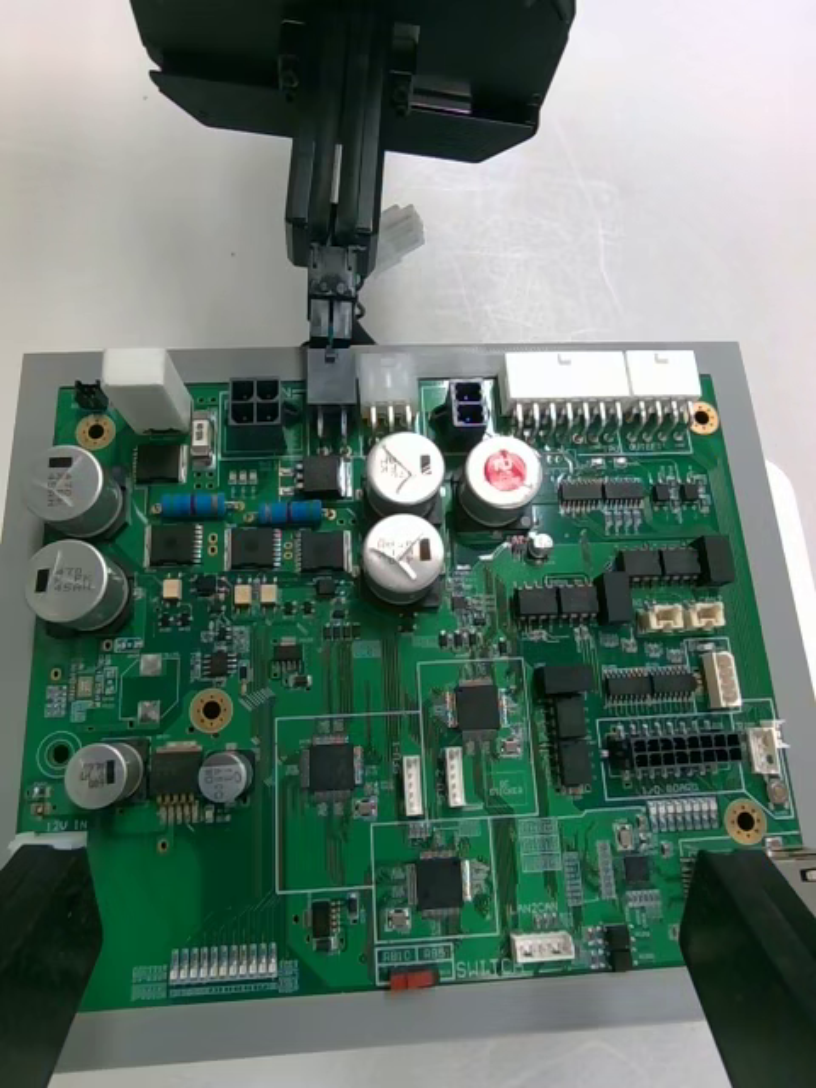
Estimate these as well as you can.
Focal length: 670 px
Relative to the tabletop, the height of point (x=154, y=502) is 0.16 m.
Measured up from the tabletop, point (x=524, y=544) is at 0.16 m.
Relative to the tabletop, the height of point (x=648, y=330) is 0.00 m.
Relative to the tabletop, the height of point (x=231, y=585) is 0.16 m.
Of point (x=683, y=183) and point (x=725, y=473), point (x=683, y=183) is lower.
